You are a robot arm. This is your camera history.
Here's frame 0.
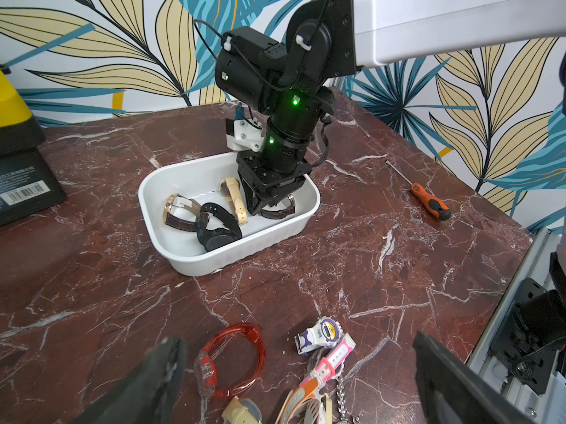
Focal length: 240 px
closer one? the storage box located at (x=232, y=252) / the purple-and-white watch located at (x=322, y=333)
Going with the purple-and-white watch.
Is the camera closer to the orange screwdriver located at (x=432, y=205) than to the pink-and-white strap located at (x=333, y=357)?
No.
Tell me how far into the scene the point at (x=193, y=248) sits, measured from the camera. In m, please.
I'd estimate 0.360 meters.
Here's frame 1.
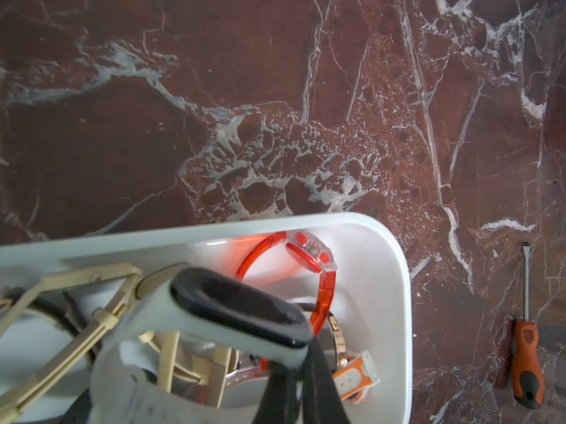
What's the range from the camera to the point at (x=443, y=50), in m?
It's about 0.231 meters away.
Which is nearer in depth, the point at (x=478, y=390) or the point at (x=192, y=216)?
The point at (x=192, y=216) is the nearer one.
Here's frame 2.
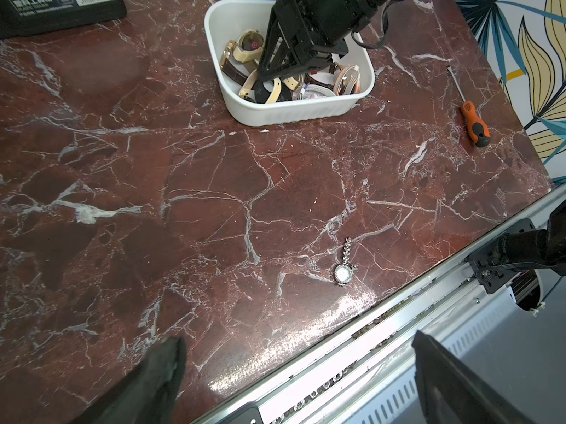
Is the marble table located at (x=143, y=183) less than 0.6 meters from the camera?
Yes.
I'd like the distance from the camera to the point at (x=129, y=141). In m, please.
That's 0.327 meters.
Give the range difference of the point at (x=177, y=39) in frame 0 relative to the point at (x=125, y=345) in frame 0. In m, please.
0.249 meters.
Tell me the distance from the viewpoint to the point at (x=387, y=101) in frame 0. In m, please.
0.750 meters from the camera.
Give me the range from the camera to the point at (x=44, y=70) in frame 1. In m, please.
About 0.132 meters from the camera.
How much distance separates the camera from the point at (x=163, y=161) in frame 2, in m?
Roughly 0.331 meters.
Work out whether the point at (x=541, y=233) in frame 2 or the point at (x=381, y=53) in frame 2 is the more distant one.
The more distant is the point at (x=381, y=53) in frame 2.
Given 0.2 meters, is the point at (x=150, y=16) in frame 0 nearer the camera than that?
No.
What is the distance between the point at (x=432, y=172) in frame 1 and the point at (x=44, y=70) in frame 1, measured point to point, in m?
I'd say 0.298 meters.
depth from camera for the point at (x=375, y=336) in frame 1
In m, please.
Close to 0.164 meters.
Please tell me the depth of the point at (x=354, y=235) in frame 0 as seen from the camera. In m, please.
About 0.430 meters.
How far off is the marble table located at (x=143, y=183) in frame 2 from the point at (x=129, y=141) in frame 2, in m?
I get 0.057 meters.
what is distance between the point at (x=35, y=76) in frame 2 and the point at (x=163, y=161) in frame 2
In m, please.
Around 0.179 meters, point to point.
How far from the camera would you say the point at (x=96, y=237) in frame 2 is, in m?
Roughly 0.293 meters from the viewpoint.
